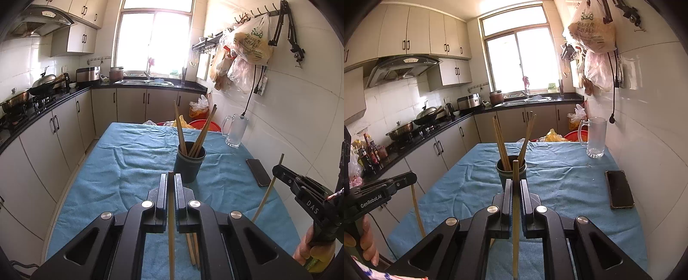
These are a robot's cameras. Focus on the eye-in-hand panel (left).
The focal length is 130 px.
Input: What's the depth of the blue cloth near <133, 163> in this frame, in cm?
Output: 42.0 centimeters
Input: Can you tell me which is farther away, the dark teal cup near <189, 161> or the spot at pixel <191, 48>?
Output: the spot at pixel <191, 48>
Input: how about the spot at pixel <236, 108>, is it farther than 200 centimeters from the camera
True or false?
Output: false
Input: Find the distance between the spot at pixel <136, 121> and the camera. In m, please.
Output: 1.632 meters
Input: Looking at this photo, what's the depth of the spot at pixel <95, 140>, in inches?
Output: 65.8 inches
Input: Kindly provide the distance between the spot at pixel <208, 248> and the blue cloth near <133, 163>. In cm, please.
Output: 40.2 centimeters
